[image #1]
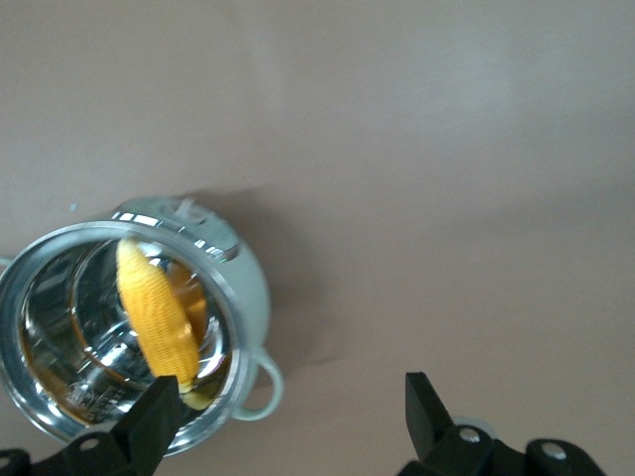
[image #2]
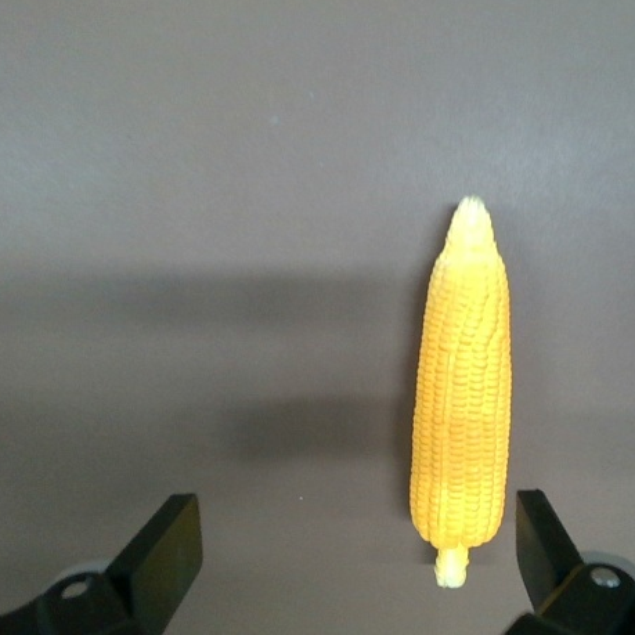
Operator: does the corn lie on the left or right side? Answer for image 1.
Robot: left
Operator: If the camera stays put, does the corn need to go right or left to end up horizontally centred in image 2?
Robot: left
